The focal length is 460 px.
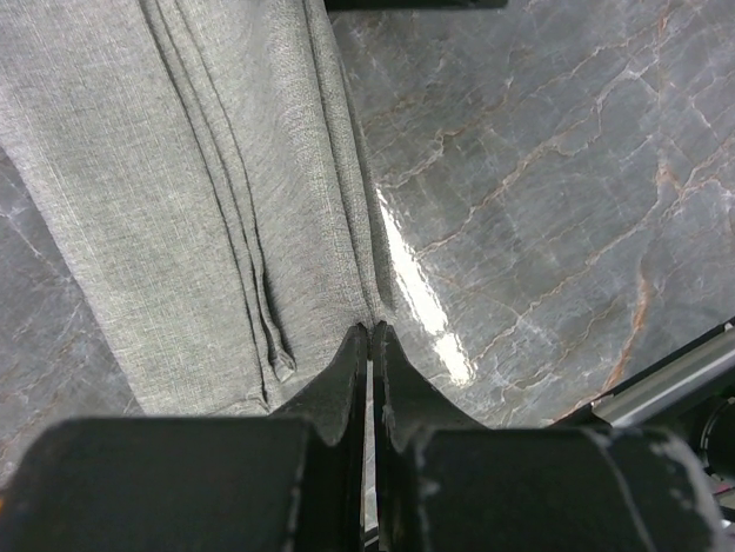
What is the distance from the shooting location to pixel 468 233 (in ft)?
0.827

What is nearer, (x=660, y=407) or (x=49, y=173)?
(x=49, y=173)

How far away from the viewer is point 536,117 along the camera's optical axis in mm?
246

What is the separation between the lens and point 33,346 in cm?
22.6

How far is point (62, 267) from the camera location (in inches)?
8.73

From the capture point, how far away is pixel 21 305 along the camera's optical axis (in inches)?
8.73

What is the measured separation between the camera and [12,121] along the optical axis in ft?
0.600

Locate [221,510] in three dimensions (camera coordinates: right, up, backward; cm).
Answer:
(-1.0, -1.6, -3.1)

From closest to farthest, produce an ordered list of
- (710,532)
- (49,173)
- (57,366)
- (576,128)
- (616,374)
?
(710,532) → (49,173) → (57,366) → (576,128) → (616,374)

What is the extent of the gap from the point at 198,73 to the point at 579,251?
0.219 metres

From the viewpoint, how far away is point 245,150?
0.668 ft

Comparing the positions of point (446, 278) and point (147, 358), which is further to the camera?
point (446, 278)

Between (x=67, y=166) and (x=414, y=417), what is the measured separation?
0.184m

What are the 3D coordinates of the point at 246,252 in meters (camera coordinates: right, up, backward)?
(-0.055, 0.011, -0.213)

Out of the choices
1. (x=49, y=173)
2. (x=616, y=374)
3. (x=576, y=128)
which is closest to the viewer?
(x=49, y=173)

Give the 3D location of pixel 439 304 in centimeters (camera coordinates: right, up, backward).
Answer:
(4.0, -1.6, -25.7)

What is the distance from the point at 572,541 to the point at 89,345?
0.252 metres

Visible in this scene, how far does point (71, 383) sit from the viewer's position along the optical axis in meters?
0.232

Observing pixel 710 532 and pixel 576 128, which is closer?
pixel 710 532

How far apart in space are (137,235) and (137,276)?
0.057 feet

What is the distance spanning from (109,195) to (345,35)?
131mm

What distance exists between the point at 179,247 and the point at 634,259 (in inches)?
9.97

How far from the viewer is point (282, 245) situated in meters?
0.206
